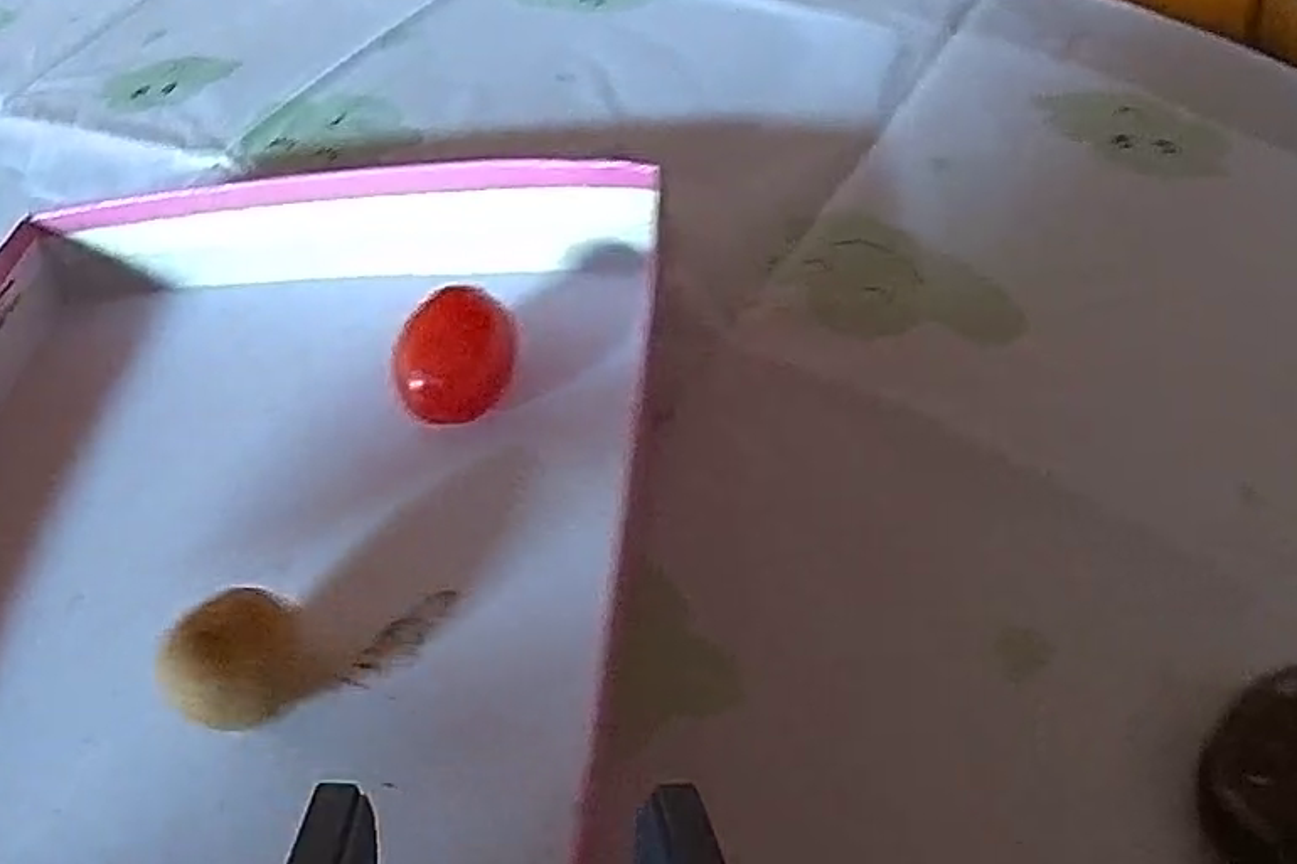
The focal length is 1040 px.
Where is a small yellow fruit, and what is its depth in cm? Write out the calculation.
Pixel: (231, 657)
Endpoints: (204, 601), (264, 721)
Span in pixels = √((264 - 204)² + (721 - 601)²) = 134 px
Actual span ≈ 2.5 cm
Distance = focal length × actual span / span in pixels = 1040 × 2.5 / 134 = 19.4 cm
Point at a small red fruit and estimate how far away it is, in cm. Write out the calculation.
Pixel: (455, 354)
Endpoints: (454, 287), (454, 423)
Span in pixels = 423 - 287 = 136 px
Actual span ≈ 3.0 cm
Distance = focal length × actual span / span in pixels = 1040 × 3.0 / 136 = 22.9 cm
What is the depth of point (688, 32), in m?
0.319
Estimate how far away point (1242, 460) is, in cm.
19.2
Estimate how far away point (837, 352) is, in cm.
22.7
